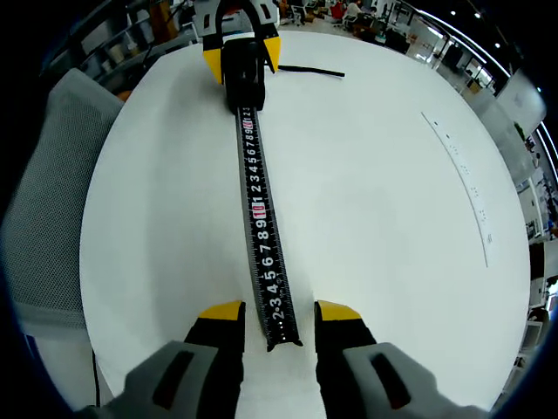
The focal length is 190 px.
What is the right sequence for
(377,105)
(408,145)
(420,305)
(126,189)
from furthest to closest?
(377,105) → (408,145) → (126,189) → (420,305)

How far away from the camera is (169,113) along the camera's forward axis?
197 millimetres

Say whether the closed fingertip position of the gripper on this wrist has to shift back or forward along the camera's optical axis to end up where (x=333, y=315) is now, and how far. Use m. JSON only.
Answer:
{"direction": "back", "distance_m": 0.042}

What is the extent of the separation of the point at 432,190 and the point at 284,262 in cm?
19.8

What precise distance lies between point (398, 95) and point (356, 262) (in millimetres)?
327

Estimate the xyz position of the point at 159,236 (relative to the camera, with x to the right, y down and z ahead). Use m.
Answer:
(-0.112, 0.019, 0.141)

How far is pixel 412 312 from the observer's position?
12.5cm

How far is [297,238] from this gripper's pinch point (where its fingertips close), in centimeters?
4.9

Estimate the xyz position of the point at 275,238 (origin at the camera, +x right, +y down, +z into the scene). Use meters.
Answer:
(-0.005, 0.017, 0.137)

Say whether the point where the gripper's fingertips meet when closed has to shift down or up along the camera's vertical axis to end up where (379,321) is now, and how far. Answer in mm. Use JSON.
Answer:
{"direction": "down", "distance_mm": 30}

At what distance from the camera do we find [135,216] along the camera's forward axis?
5.74 inches

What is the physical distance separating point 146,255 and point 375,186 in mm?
231

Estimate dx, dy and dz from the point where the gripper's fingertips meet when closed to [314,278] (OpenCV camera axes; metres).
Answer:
(0.021, -0.013, 0.011)

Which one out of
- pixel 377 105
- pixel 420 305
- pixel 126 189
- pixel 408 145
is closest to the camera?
pixel 420 305

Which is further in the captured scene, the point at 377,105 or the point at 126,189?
the point at 377,105

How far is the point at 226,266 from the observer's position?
0.449ft

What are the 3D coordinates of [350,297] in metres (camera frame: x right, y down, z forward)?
(0.056, 0.066, 0.132)

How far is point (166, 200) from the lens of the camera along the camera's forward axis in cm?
15.3

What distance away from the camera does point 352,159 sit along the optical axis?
0.577 ft

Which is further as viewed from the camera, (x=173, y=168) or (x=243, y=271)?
(x=173, y=168)

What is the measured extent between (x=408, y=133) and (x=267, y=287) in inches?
10.69

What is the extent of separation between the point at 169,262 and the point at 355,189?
0.181 m

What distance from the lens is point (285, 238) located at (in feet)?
0.480

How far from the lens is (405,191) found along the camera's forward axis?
0.548ft

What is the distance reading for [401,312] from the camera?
12.6 cm

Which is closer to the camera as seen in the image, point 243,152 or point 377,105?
point 243,152

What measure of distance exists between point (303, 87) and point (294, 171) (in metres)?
0.153
